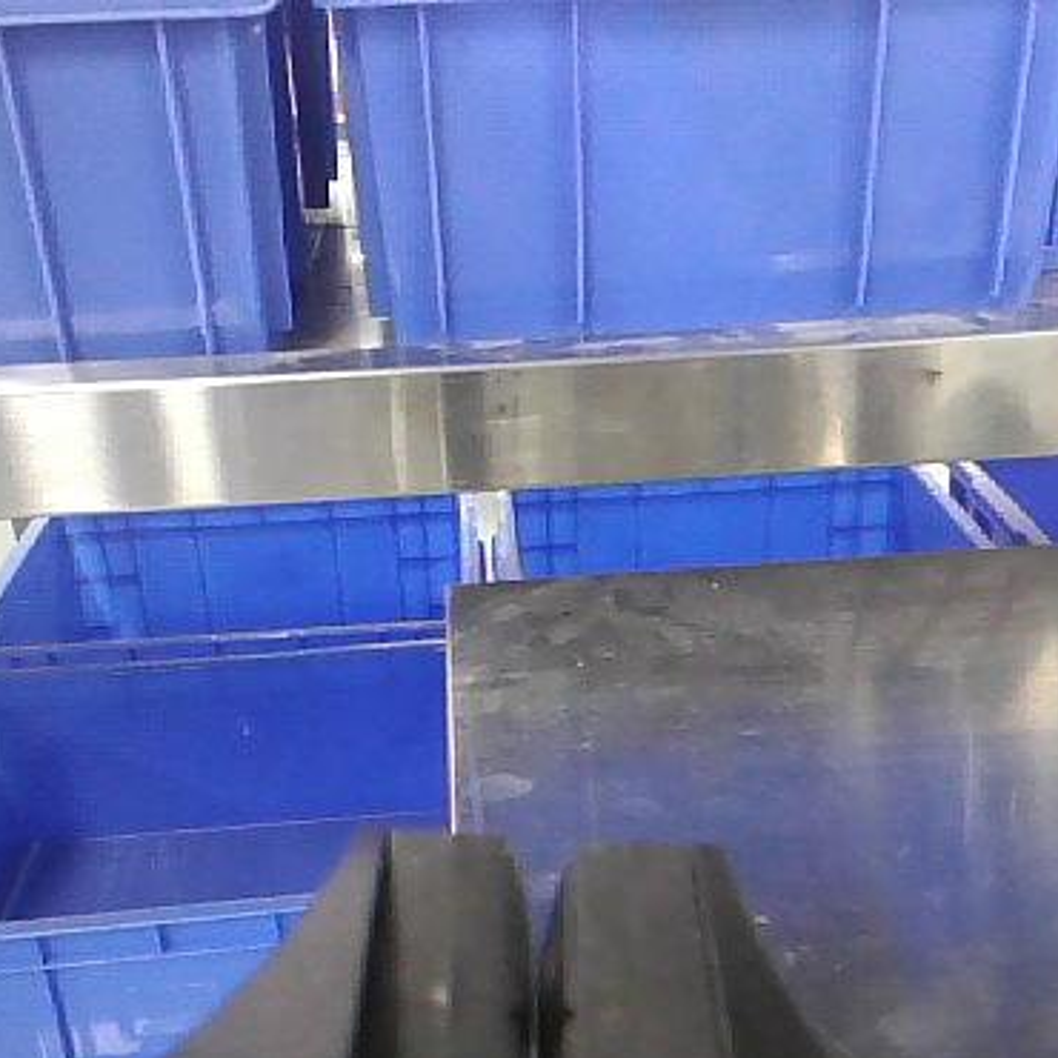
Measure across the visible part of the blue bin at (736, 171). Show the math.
Real size: about 31.6 cm
Edge pixels: (356, 171), (1053, 171)
Apparent size = 1053 - 356 = 697 px
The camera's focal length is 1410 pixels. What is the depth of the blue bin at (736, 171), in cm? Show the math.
Depth = focal length * real size / apparent size = 1410 * 31.6 / 697 = 63.9 cm
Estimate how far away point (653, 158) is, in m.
0.631
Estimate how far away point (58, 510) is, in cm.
62.1
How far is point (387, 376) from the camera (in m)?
0.600
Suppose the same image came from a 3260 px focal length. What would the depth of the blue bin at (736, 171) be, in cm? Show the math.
Depth = focal length * real size / apparent size = 3260 * 31.6 / 697 = 147.8 cm
